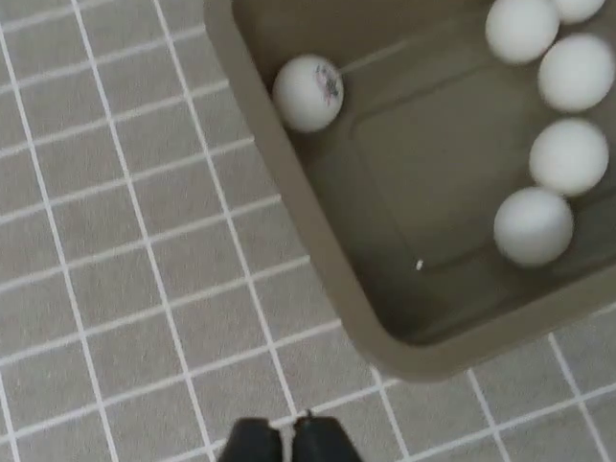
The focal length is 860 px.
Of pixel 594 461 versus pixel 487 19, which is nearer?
pixel 594 461

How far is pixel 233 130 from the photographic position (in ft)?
1.651

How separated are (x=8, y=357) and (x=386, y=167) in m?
0.232

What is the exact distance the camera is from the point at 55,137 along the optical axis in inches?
19.58

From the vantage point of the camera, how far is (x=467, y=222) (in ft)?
1.590

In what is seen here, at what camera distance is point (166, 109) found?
1.662 feet

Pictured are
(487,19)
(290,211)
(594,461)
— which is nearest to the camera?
(290,211)

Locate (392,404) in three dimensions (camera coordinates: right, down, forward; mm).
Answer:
(44, 91, 452)

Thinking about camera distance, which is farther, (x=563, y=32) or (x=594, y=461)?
(x=563, y=32)

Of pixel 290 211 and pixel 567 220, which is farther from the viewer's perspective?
pixel 567 220

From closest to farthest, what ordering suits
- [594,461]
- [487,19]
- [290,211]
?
[290,211], [594,461], [487,19]

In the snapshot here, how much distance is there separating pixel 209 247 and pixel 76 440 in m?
0.125

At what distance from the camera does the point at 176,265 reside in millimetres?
473

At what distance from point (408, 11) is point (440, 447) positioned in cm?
24.3

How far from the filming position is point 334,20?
1.566 ft

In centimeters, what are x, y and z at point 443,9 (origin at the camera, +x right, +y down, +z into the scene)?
(7.9, -13.0, 51.8)

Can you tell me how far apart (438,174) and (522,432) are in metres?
0.148

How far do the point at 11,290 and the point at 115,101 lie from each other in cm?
12.7

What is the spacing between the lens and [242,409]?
1.468ft

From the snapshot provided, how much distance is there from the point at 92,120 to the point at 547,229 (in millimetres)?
262

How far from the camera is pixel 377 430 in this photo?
44.8 cm

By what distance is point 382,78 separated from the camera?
0.514 m

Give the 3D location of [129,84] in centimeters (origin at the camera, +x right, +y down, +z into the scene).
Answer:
(-10.5, -8.6, 51.1)
